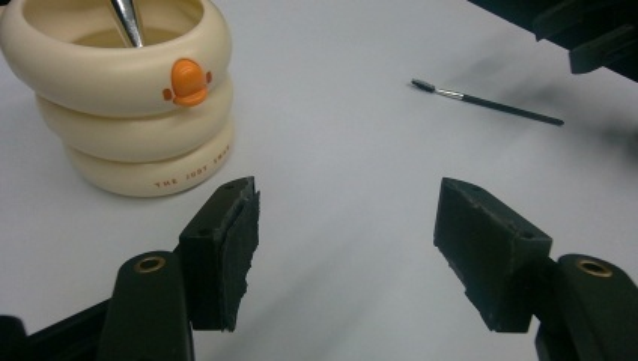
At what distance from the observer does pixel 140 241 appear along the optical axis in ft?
0.630

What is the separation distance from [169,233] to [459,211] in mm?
171

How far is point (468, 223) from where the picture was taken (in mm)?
85

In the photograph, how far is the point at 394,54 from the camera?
37.7cm

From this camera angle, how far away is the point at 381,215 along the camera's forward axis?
0.235m

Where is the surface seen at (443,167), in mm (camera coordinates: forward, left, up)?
(276, -105, 11)

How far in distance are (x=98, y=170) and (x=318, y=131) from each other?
0.159 meters

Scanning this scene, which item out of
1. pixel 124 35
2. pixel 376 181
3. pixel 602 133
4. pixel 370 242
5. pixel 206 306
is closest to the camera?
pixel 206 306

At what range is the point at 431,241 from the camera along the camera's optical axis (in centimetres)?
22.8

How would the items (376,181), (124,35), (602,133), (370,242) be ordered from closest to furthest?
1. (124,35)
2. (370,242)
3. (376,181)
4. (602,133)

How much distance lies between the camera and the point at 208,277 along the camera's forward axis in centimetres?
7.0

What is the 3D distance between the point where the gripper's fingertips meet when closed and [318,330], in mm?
100

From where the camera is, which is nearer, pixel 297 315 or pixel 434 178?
pixel 297 315

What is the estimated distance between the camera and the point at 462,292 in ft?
0.685

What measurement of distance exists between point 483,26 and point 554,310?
1.689 feet

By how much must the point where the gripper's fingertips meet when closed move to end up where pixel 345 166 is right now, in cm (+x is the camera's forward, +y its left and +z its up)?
(14.4, -1.1, 1.9)

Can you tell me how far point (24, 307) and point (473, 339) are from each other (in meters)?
0.241

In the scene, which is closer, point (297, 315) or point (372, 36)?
point (297, 315)

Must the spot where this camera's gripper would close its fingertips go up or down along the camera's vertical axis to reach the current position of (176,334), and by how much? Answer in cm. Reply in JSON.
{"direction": "down", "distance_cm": 1.6}

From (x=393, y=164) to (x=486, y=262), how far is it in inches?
7.65

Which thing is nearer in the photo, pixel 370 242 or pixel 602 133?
pixel 370 242

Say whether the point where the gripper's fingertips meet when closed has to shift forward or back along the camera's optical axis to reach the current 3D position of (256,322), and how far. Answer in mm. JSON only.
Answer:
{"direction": "forward", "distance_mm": 63}

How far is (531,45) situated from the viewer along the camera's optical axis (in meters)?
0.458

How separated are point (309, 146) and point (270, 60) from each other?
0.389 ft

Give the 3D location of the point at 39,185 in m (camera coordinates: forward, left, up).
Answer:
(0.202, 0.174, -0.003)

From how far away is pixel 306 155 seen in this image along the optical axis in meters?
0.257

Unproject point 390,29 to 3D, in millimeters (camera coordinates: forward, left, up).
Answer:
(413, -90, 192)
